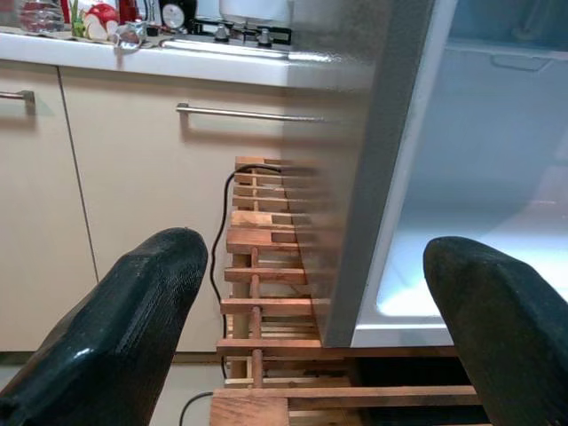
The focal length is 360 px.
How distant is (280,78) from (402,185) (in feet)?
1.369

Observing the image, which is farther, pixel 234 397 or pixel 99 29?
pixel 99 29

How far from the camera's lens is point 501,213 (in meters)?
0.437

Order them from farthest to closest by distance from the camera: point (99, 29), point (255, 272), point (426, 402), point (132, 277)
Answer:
point (99, 29)
point (255, 272)
point (426, 402)
point (132, 277)

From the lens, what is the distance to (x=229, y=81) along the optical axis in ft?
1.861

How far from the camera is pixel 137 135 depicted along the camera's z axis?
23.95 inches

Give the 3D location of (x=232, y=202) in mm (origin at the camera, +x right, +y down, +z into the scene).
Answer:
(-76, -16, 495)

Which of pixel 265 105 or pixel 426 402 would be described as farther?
pixel 265 105

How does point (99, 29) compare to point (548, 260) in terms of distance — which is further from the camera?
point (99, 29)

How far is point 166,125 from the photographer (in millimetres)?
603

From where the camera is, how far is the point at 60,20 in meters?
0.569

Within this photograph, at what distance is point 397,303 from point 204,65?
1.498 feet

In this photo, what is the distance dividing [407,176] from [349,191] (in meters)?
0.035

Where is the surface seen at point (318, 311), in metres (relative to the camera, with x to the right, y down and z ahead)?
(0.024, 0.078, 0.291)

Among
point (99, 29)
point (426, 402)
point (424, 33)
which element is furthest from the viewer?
point (99, 29)

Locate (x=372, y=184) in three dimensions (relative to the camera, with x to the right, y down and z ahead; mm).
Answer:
(48, -17, 207)

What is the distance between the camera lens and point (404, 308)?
10.89 inches

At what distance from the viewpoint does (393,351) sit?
279 mm

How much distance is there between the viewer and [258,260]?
1.303ft

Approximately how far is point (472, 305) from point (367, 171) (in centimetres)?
13.1

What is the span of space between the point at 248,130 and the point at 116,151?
23.3 centimetres

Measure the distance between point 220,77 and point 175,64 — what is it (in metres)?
0.070

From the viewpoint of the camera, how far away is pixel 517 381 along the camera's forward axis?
0.217 ft
